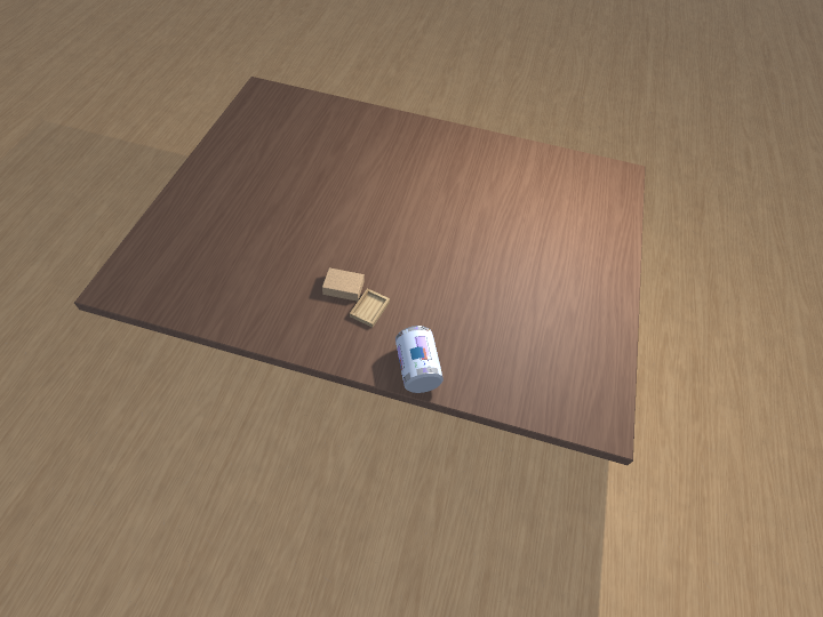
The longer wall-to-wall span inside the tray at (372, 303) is 6.3cm.
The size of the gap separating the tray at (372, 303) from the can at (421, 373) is 6.8cm.
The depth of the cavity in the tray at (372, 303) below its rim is 0.8cm.
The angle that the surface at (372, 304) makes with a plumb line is 89°.
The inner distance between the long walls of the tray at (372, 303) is 4.5cm.
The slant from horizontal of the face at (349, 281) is 0°.
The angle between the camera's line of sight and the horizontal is 56°.
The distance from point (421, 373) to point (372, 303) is 22.9cm.
